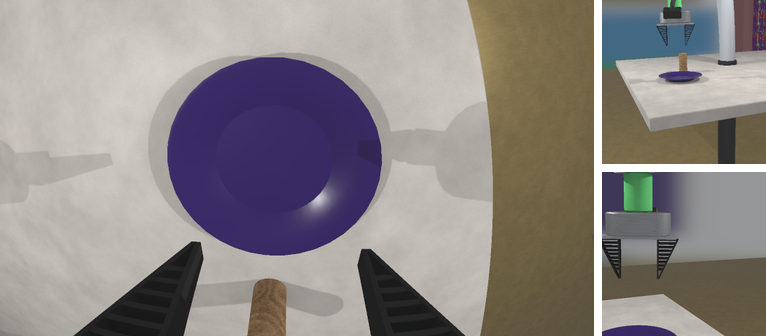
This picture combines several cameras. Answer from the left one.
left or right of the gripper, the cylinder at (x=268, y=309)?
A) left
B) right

A

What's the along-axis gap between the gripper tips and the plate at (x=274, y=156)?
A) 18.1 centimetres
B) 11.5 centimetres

B

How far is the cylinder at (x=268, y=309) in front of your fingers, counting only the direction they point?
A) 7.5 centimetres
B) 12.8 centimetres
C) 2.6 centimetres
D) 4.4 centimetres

A

